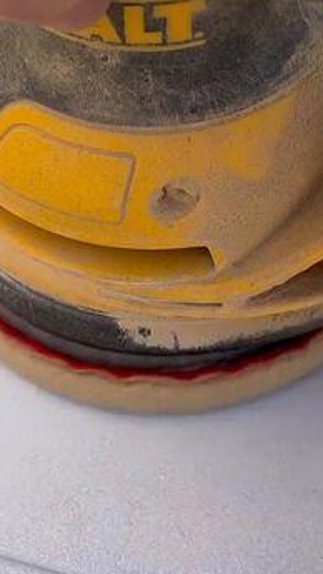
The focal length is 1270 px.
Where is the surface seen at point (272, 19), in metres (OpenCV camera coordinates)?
(0.03, -0.08, 0.37)

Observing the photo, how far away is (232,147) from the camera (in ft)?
1.22

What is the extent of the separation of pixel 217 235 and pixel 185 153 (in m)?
0.03

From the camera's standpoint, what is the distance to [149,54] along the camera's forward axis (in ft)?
1.18

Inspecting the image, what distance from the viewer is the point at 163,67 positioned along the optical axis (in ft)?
1.19

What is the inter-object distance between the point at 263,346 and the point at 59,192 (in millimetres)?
102

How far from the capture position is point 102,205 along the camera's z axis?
0.38m

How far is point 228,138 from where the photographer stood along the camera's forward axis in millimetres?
372

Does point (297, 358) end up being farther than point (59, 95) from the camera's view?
Yes

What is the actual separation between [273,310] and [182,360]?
0.14ft

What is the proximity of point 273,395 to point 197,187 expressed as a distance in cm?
11

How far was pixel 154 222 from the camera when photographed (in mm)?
383

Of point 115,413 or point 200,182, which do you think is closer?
point 200,182

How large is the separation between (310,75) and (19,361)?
15cm

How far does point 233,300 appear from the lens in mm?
407

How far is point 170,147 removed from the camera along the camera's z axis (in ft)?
1.21

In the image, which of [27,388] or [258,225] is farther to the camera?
[27,388]

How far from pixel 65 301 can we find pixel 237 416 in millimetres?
76

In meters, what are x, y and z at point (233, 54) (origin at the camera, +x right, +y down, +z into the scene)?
(0.02, -0.07, 0.37)

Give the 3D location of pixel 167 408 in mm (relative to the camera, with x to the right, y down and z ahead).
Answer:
(2, 43, 448)

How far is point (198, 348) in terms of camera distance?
0.44 metres
